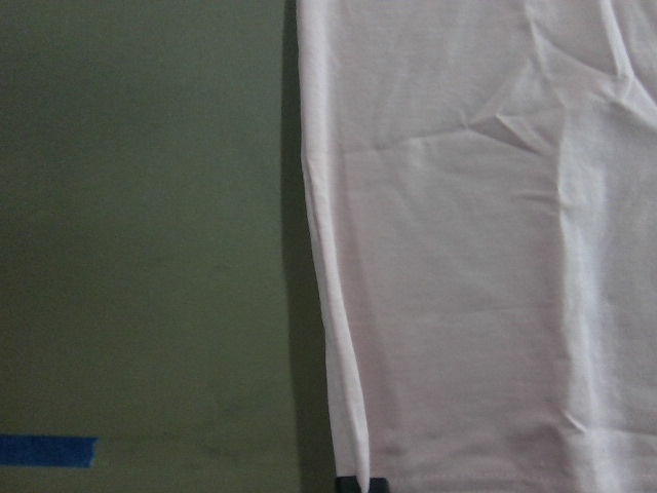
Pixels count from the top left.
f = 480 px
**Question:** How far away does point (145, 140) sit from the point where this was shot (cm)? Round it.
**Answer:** 17 cm

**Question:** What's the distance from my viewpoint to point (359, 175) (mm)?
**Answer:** 183 mm

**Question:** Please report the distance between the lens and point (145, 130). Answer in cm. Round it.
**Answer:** 18 cm

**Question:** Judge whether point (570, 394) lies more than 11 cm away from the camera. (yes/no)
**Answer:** Yes

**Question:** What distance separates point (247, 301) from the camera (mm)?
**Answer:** 175 mm

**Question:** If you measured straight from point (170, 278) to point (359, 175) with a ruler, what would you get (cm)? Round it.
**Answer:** 8 cm

